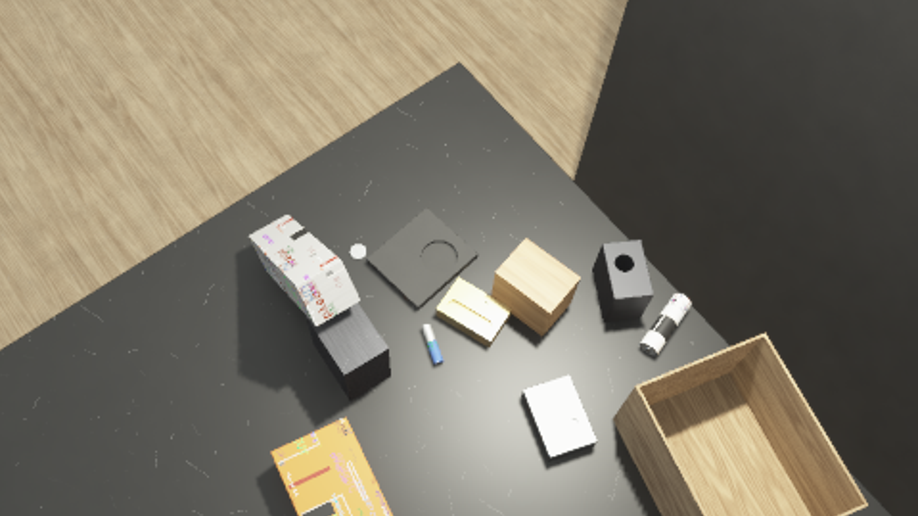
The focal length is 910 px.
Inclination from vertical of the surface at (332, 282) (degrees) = 40
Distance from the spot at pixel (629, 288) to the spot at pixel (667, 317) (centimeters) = 6.4
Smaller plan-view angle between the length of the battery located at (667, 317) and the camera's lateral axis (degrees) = 54
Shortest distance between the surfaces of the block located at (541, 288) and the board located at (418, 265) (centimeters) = 4.0
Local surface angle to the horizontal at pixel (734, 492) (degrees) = 0
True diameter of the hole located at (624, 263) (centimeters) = 2.0
